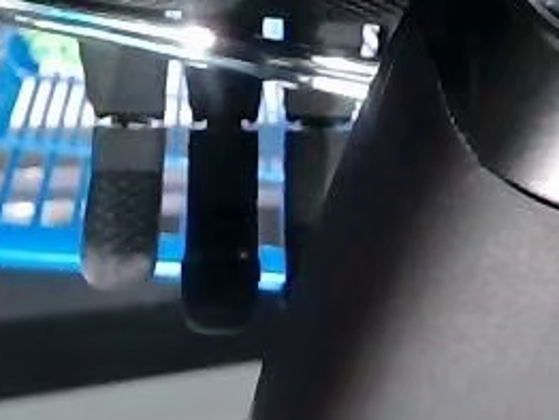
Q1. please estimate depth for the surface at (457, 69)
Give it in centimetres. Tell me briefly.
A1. The z-distance from the camera to the surface at (457, 69) is 6.5cm.

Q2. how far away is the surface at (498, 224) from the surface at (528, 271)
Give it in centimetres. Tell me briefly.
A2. The distance from the surface at (528, 271) to the surface at (498, 224) is 0.6cm.

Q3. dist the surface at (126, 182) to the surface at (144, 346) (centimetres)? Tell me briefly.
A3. The segment joining the surface at (126, 182) and the surface at (144, 346) has a length of 72.1cm.

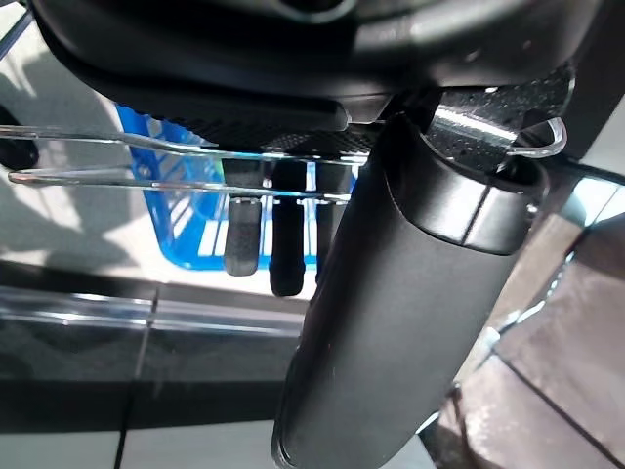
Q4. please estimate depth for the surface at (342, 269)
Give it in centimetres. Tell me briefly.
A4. The z-distance from the camera to the surface at (342, 269) is 8.1cm.

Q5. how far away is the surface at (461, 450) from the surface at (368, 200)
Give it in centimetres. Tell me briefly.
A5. The distance from the surface at (368, 200) to the surface at (461, 450) is 128.2cm.

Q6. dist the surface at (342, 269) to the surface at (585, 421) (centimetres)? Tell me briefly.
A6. The segment joining the surface at (342, 269) and the surface at (585, 421) has a length of 106.5cm.

